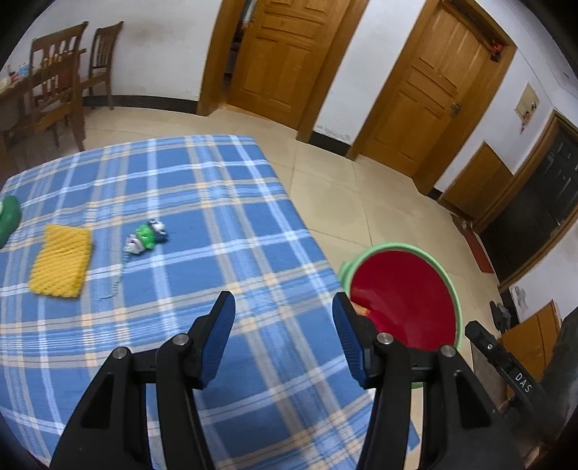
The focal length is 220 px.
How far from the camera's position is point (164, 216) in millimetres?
226

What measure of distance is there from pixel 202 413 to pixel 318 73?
1.96m

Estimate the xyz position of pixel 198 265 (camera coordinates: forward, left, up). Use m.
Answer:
(0.204, 0.085, -0.025)

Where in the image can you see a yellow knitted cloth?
(61, 264)

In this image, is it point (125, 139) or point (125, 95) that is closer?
point (125, 139)

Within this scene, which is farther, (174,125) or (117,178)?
(174,125)

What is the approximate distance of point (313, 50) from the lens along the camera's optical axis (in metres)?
1.27

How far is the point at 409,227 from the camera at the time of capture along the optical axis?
1427 millimetres

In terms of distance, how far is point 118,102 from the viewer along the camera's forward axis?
1.37 meters

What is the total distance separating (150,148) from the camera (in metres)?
0.29

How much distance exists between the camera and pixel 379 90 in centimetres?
128.9

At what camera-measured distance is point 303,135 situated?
1.68 m

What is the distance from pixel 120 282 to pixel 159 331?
62mm

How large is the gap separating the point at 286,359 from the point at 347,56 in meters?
1.74

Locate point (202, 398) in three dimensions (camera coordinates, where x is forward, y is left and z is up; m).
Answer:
(0.131, 0.065, -0.124)

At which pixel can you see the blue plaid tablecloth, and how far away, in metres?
[188,203], 0.247 metres

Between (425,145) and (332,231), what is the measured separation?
1579 millimetres

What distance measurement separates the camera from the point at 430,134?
1658 mm

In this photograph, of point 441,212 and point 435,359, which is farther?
point 441,212
